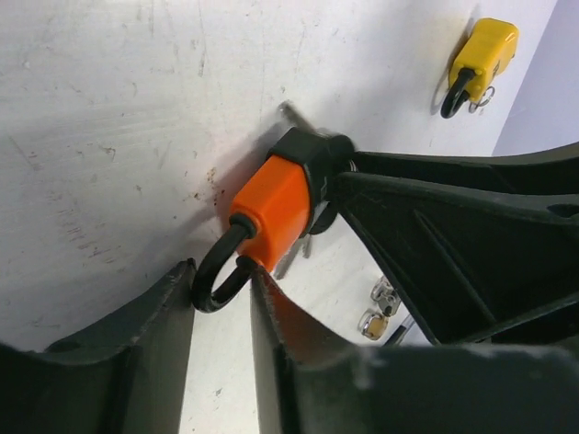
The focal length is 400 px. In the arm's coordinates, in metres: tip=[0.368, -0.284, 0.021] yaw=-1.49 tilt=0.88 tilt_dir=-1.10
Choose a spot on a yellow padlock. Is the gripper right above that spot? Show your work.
Yellow padlock: pixel (481, 59)
Where the gripper would land: (220, 270)
Gap right in the picture ≈ 0.241 m
Gap up in the picture ≈ 0.042 m
Picture right, in the arm's axes = (cos(yaw), sin(yaw)) = (cos(-1.49), sin(-1.49)) = (0.081, -0.997)
Picture up, in the arm's axes = (-sin(yaw), cos(yaw)) = (0.997, 0.081)
Move = gap right * picture right + gap up * picture up = 0.241 * (0.081, -0.997) + 0.042 * (0.997, 0.081) = (0.061, -0.237) m
Goal = tip + move = (0.368, -0.284) + (0.061, -0.237) = (0.429, -0.521) m
Distance to move = sqrt(0.061^2 + (-0.237)^2) = 0.245 m
Lined up (within 0.02 m)? 0.245 >= 0.02, so no
